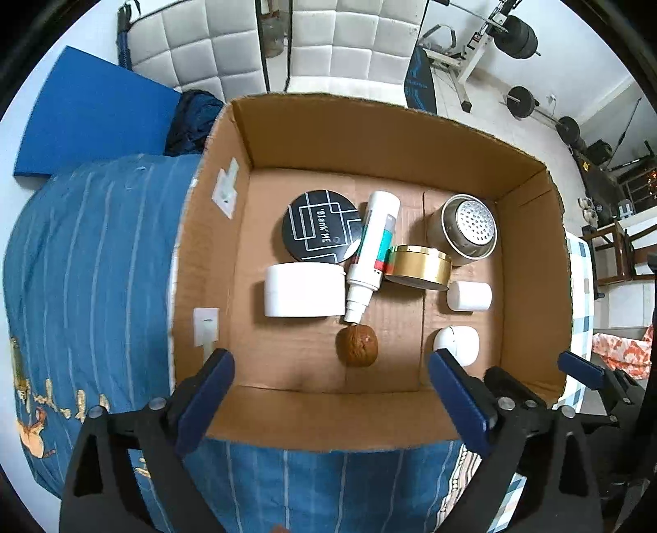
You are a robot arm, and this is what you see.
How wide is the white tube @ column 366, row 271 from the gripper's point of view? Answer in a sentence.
The span of the white tube @ column 366, row 271 from edge to edge is 2.7 cm.
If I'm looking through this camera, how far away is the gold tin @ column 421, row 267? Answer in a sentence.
The gold tin @ column 421, row 267 has a depth from the camera of 20.6 cm.
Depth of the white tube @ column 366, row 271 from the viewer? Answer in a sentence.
The white tube @ column 366, row 271 has a depth from the camera of 22.2 cm.
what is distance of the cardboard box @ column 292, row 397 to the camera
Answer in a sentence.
The cardboard box @ column 292, row 397 is at a depth of 21.0 cm.
